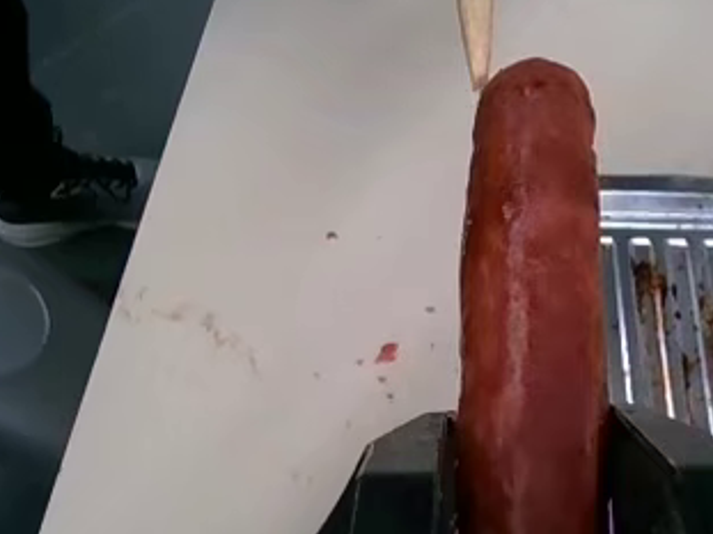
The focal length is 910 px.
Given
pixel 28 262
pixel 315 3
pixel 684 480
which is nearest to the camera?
pixel 684 480

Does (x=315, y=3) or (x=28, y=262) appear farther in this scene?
(x=28, y=262)

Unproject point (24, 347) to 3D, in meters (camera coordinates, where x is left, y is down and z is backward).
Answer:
(0.156, 0.039, -0.452)

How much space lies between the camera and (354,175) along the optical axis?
0.320 meters

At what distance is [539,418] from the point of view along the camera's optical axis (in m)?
0.085

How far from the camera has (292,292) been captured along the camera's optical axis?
0.293 meters

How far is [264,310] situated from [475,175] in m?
0.188

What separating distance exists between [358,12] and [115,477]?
0.204 metres

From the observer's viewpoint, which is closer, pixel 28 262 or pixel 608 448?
pixel 608 448

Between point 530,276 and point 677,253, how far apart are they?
211 mm

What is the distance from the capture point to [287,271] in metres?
0.297

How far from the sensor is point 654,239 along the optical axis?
0.949 ft

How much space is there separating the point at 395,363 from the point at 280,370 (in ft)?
0.113

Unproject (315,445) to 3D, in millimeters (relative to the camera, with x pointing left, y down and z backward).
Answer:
(12, 51, -261)

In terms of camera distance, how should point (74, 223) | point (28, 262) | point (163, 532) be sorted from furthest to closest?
point (74, 223), point (28, 262), point (163, 532)

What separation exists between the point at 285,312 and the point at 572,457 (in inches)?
8.23

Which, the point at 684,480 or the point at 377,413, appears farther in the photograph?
the point at 377,413

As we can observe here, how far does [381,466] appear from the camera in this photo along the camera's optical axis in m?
0.081

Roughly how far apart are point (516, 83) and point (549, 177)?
16mm

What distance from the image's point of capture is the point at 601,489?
0.277 ft

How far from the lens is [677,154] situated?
31.4cm

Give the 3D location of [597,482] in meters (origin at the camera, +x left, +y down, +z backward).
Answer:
(-0.023, 0.021, -0.084)

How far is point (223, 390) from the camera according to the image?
0.273 m
